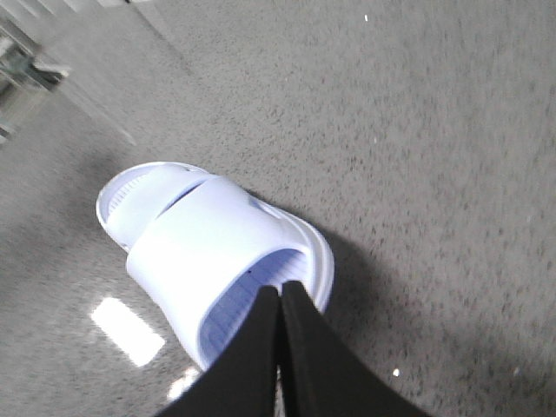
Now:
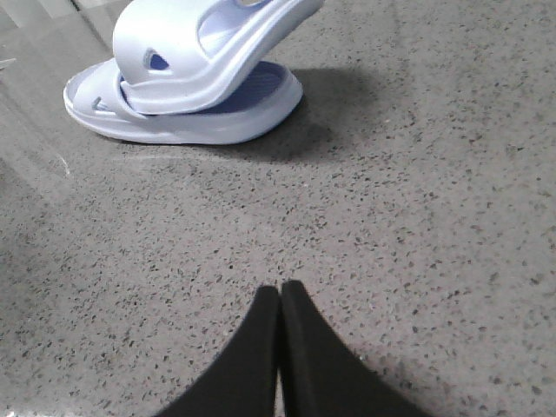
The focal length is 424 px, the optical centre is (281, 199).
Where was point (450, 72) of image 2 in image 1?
[473, 319]
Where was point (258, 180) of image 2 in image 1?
hidden
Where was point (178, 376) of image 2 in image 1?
out of view
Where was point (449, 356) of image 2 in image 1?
out of view
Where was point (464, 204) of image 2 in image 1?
out of view
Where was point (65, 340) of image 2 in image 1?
out of view
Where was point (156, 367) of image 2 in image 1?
out of view
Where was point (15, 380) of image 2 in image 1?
out of view
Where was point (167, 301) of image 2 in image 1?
out of view
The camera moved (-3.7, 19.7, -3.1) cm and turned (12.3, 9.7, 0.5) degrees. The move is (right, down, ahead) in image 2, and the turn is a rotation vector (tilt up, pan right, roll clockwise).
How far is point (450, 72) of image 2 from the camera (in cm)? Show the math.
Same point in image 1: (473, 319)
Lens distortion: small
With the camera's turn undone = (473, 319) rotated by (-12.3, -9.7, -0.5) degrees = (406, 413)
Parallax in y = 413 − 72 = 341 px
Pixels from centre = 413 − 199 = 214 px
Depth = (focal length × move down − pixels from centre × move ahead) / parallax = (424 × 19.7 − 214 × (-3.1)) / 341 = (8352.8 − (-663.4)) / 341 = 9016.2 / 341 = 26.4 cm
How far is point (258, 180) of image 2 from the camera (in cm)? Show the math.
Same point in image 1: hidden, so can't triangulate
Depth ≈ 26.3 cm
